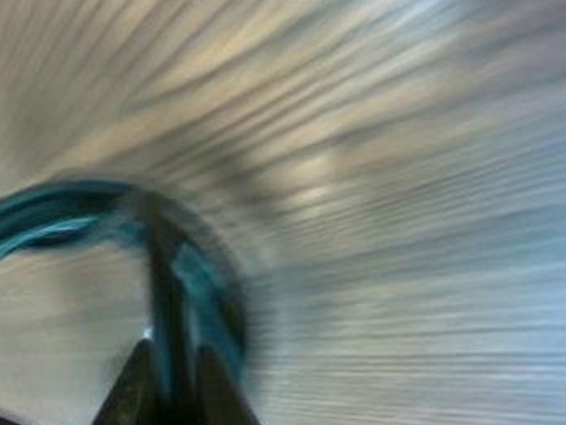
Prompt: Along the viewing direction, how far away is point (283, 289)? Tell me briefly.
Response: About 182 mm.

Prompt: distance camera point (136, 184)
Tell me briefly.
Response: Roughly 192 mm from the viewpoint.

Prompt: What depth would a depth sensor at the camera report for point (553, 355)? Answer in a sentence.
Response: That's 146 mm.

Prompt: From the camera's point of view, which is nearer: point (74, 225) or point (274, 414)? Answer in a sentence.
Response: Point (74, 225) is nearer.

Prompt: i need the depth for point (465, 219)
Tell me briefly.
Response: Estimated at 138 mm.

